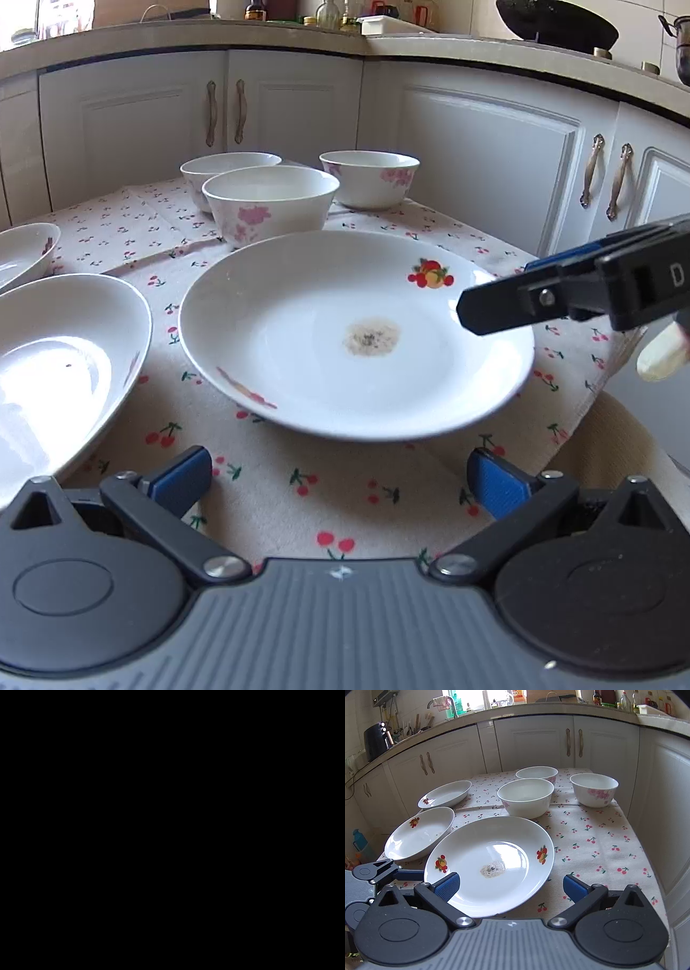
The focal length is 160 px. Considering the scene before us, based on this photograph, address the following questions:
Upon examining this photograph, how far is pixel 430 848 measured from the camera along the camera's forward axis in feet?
0.851

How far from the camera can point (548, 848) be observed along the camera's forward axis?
20.5cm

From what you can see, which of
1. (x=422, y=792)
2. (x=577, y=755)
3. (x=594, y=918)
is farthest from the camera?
(x=422, y=792)

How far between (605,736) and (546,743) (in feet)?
1.044

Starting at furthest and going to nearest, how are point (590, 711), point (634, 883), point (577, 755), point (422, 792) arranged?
1. point (422, 792)
2. point (577, 755)
3. point (590, 711)
4. point (634, 883)

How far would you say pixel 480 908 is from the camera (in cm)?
17.6

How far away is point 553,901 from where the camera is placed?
0.174 m

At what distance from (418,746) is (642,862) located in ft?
3.660

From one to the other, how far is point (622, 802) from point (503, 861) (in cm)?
90.0

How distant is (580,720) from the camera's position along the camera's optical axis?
554 millimetres

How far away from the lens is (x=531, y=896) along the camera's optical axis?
0.496 ft

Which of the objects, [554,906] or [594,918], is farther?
[554,906]

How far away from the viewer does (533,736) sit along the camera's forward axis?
26.09 inches

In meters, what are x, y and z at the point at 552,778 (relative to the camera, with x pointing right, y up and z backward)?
(0.097, 0.142, -0.361)

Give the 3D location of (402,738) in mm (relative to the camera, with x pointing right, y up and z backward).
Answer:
(-1049, 955, -1043)

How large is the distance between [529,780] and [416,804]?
1.024 m

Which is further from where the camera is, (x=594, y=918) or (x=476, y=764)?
(x=476, y=764)

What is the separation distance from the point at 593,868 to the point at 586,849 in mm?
38

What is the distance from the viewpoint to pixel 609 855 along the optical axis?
20.8 centimetres

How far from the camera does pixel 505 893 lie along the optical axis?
0.194m

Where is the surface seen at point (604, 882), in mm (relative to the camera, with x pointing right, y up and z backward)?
(120, -58, -178)

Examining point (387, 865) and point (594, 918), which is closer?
point (594, 918)

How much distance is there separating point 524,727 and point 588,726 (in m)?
0.313
